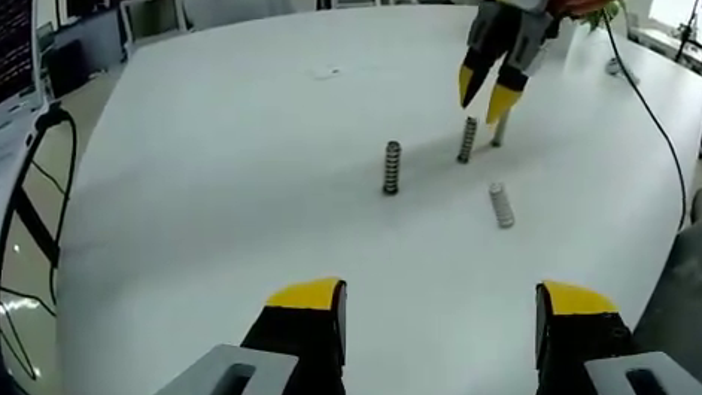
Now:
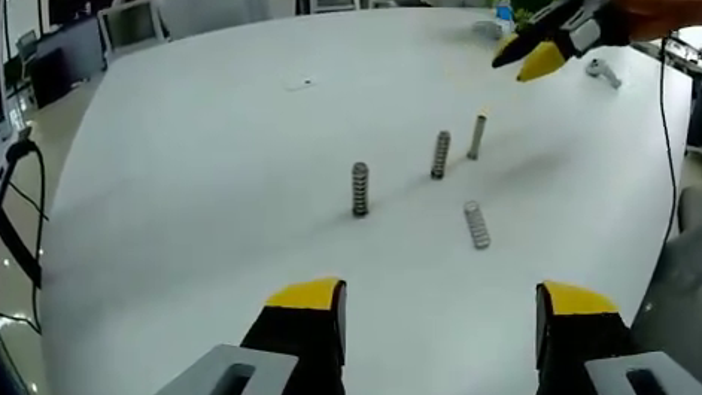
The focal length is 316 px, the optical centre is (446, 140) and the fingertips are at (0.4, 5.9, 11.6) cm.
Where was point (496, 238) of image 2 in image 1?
[520, 219]
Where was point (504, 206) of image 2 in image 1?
[527, 190]
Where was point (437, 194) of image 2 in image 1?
[463, 177]
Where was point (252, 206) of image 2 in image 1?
[281, 185]
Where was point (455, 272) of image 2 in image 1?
[471, 259]
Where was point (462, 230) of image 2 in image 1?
[487, 210]
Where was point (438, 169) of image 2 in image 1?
[465, 153]
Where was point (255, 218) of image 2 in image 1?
[284, 196]
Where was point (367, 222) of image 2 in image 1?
[397, 201]
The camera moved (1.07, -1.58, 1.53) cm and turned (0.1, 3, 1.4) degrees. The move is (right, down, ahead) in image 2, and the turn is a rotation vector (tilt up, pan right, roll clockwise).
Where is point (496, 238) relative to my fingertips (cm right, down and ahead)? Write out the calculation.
In image 1: (520, 219)
Lens distortion: small
With the camera's turn undone = (520, 219) rotated by (-0.1, -3, -1.4) degrees = (505, 217)
Parallax in y = 217 - 238 = -21 px
Pixels from centre = 217 - 140 = 77 px
Depth = (focal length · move down - pixels from centre · move ahead) / parallax = (316 · (-1.58) - 77 · 1.53) / (-21) = (-499.28 - 117.81) / (-21) = -617.09 / (-21) = 29.4 cm
Right of the camera ≈ 4.9 cm
Down from the camera ≈ 9.6 cm
From the fingertips = (right, down, depth) - fingertips = (4.9, 9.6, 29.4) - (0.4, 5.9, 11.6) = (4.5, 3.7, 17.8) cm
Would the fingertips close on that exact spot? no
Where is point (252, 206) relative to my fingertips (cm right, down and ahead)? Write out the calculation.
In image 1: (281, 185)
Lens distortion: too large to triangulate
Depth by eye ≈ 27.2 cm
Right of the camera ≈ -19.6 cm
Down from the camera ≈ 6.7 cm
From the fingertips = (right, down, depth) - fingertips = (-19.6, 6.7, 27.2) - (0.4, 5.9, 11.6) = (-20.0, 0.8, 15.6) cm
Would the fingertips close on that exact spot? no
